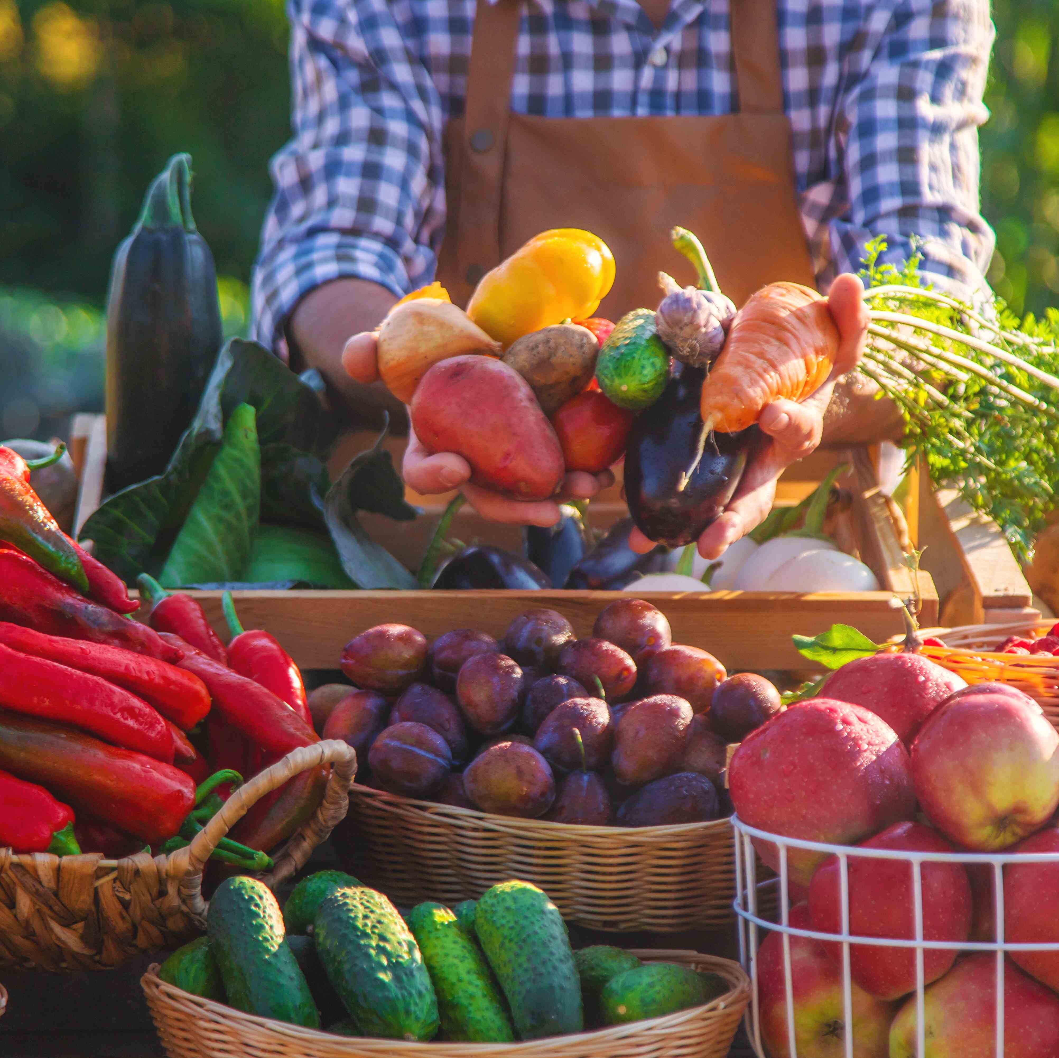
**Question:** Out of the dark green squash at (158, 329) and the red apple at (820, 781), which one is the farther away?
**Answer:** The farther one is the dark green squash.

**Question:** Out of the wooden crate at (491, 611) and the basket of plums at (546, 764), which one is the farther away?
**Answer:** The farther one is the wooden crate.

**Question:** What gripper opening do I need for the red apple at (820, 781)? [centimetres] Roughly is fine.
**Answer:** Just about 7 centimetres.

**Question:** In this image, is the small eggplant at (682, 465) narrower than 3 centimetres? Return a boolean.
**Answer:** False

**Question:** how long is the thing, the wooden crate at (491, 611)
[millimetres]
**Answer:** My estimate is 494 millimetres.

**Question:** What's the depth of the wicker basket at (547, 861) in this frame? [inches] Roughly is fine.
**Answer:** Somewhere near 32 inches.

